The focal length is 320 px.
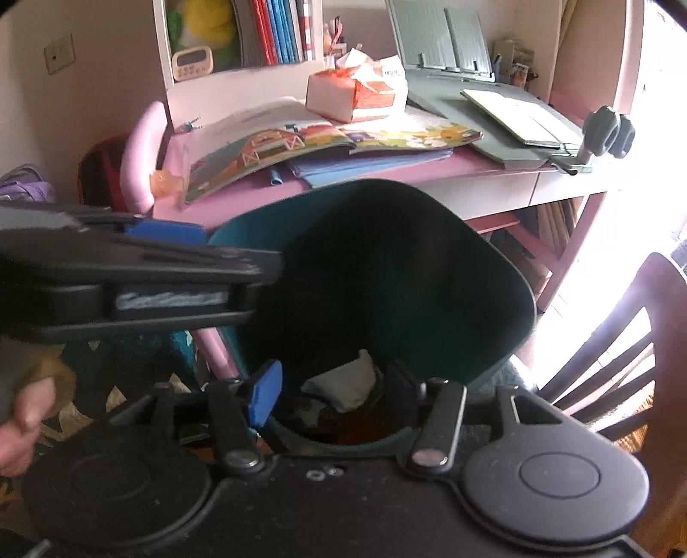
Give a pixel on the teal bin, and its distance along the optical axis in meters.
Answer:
(494, 274), 0.253 meters

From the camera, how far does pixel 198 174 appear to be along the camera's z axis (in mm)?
323

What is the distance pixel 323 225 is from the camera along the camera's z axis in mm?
321

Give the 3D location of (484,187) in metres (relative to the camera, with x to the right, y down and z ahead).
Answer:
(0.200, -0.145, 0.393)

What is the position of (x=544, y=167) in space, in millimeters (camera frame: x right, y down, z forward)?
(327, -199, 406)

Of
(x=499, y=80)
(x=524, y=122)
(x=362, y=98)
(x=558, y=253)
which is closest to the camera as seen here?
(x=362, y=98)

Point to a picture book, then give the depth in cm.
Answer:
[266,150], 31.0 cm

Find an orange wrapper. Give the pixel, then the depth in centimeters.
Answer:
(165, 182), 30.7 centimeters

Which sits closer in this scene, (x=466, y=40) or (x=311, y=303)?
(x=311, y=303)

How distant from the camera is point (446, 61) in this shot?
1.953 ft

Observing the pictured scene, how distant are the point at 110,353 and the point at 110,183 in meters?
0.39

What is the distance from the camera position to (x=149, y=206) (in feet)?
0.98

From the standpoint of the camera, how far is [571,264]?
921 mm

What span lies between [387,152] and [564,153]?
0.34 m

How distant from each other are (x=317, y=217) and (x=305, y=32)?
0.41 meters

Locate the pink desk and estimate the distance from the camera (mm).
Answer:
[241, 201], 290 mm

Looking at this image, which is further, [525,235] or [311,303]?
[525,235]

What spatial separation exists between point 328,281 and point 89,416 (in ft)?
1.88

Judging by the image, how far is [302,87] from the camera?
511 millimetres

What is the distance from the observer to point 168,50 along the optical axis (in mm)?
378

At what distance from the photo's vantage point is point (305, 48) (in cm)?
45.6
